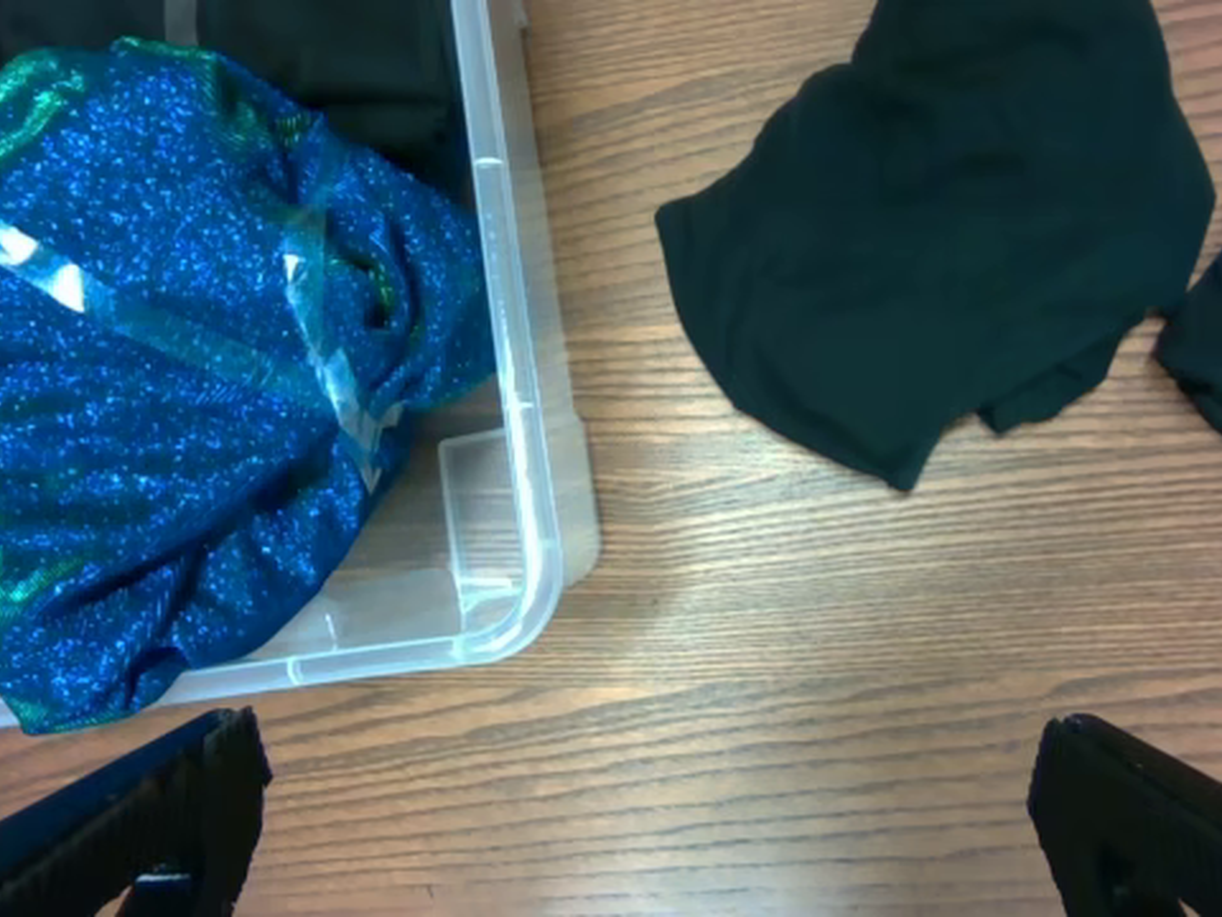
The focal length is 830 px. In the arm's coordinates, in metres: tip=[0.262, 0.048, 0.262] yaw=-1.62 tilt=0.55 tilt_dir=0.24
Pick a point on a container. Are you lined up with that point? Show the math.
Container: pixel (469, 582)
Going straight down, the gripper lands at: (756, 596)
Error right in the image ≈ -0.132 m
Error up in the image ≈ 0.004 m
Image right, in the arm's axes = (cos(yaw), sin(yaw)) = (cos(-1.62), sin(-1.62)) = (-0.049, -0.999)
Image up, in the arm's axes = (-sin(yaw), cos(yaw)) = (0.999, -0.049)
Move = error right × image right + error up × image up = -0.132 × (-0.049, -0.999) + 0.004 × (0.999, -0.049) = (0.010, 0.132) m
Goal = tip + move = (0.262, 0.048) + (0.010, 0.132) = (0.272, 0.180) m
Length of the move = √(0.010² + 0.132²) = 0.132 m
Lined up (within 0.02 m)? 0.132 ≥ 0.02, so no
